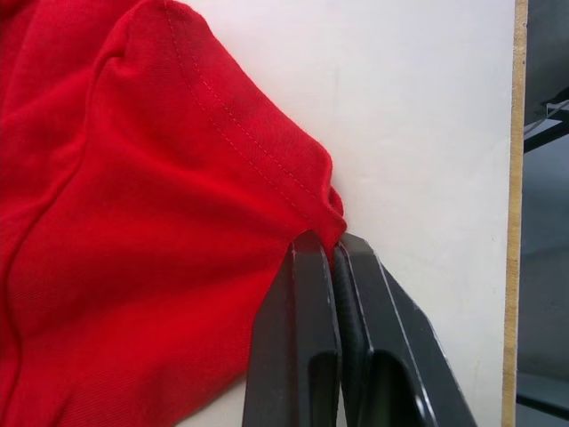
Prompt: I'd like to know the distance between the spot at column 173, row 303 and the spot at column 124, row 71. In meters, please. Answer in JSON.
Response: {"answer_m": 0.076}

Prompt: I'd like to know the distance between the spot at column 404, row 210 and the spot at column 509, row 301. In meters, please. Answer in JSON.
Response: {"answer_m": 0.036}

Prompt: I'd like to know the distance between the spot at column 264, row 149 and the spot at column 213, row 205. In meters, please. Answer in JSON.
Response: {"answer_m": 0.023}

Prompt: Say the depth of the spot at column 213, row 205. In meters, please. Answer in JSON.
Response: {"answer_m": 0.104}

